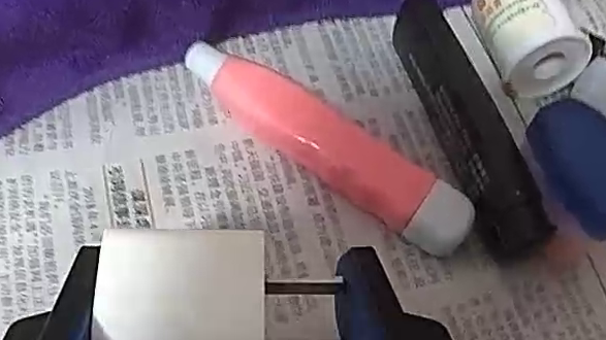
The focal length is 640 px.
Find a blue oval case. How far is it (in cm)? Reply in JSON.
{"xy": [587, 167], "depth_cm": 12.8}
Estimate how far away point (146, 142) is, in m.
0.167
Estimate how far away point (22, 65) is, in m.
0.157
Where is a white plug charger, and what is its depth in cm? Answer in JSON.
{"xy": [180, 324], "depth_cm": 9.7}
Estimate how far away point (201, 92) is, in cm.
17.7
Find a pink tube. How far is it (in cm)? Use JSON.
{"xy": [324, 146], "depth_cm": 15.6}
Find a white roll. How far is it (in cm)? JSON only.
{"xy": [531, 33], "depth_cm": 16.1}
